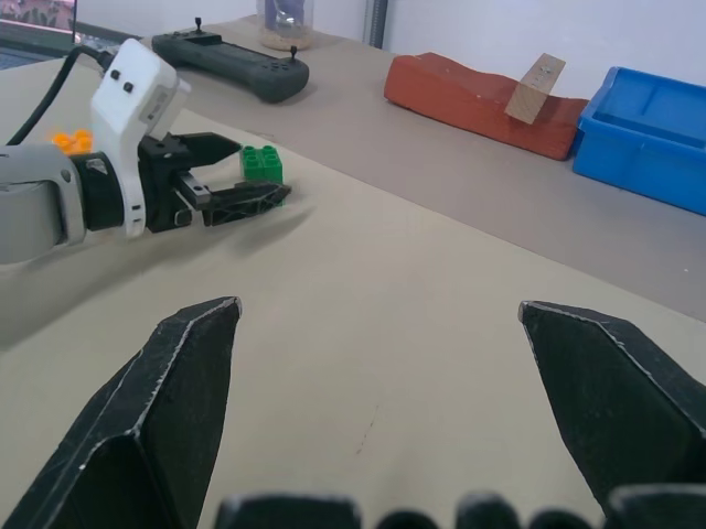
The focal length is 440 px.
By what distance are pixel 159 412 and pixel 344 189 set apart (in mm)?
341

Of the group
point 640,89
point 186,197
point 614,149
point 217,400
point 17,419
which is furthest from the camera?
point 640,89

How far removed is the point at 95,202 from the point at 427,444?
0.764 ft

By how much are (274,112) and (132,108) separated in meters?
0.273

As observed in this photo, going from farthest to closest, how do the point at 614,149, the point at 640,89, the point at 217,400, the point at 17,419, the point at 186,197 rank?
1. the point at 640,89
2. the point at 614,149
3. the point at 186,197
4. the point at 17,419
5. the point at 217,400

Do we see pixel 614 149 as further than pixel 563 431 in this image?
Yes

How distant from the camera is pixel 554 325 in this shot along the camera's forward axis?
3.50 inches

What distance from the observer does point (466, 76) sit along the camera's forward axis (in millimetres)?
535

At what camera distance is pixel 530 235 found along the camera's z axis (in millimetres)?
366

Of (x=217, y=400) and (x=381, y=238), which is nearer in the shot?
(x=217, y=400)

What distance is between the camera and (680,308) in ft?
1.019

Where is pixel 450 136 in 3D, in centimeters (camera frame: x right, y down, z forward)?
(11.9, -15.0, 50.8)

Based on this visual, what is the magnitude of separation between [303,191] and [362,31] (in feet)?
2.306

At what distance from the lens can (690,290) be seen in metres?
0.327

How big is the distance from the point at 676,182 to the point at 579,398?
451 mm

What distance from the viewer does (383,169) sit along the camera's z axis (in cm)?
42.8

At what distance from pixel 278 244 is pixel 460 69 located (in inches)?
14.87

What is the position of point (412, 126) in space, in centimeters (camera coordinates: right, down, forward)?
(7.5, -16.3, 51.4)

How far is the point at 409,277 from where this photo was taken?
12.20 inches

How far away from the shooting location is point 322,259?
31.5 centimetres

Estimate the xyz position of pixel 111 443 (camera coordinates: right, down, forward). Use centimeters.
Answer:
(-3.0, 2.3, 5.5)

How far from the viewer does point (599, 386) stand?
0.241ft

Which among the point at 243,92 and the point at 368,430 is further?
the point at 243,92
